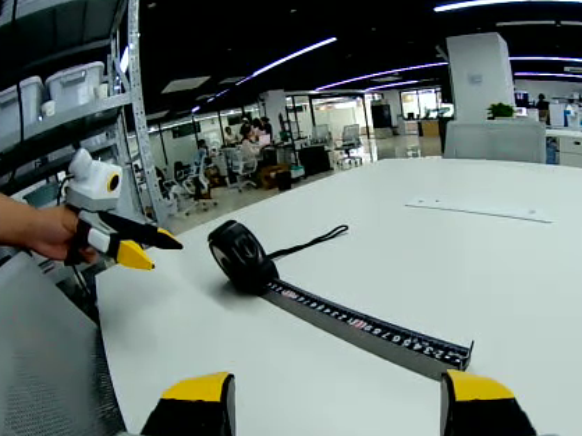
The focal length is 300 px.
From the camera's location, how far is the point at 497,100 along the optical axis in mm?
3766

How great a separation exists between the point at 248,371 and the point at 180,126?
600.4 cm

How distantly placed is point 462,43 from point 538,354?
561.1 centimetres

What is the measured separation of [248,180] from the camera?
5.07 m

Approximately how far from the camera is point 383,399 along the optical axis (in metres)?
0.17

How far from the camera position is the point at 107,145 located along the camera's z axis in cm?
192.1

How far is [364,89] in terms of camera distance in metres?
5.14

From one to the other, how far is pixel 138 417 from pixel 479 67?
5.62m

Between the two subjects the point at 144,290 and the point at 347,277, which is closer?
the point at 347,277

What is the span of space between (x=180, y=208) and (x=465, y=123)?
4315mm

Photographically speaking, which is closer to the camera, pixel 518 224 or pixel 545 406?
pixel 545 406

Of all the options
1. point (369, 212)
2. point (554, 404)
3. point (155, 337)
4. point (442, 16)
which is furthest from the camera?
point (442, 16)

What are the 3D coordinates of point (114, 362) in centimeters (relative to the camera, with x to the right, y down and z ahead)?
(-21.2, 15.8, 26.6)

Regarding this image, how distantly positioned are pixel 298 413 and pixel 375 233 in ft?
1.11

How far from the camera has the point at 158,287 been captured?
442 mm

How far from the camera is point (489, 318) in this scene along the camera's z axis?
0.21 m

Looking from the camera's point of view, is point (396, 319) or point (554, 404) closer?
point (554, 404)

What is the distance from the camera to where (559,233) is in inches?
12.01

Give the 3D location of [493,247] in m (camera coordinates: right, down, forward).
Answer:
(0.272, 0.037, 0.328)

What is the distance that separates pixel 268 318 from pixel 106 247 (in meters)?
0.22

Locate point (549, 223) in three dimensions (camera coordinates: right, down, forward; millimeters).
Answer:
(416, 2, 343)

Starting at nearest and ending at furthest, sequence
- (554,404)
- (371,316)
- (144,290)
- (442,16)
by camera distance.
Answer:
(554,404), (371,316), (144,290), (442,16)

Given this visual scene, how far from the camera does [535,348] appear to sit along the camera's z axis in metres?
0.16
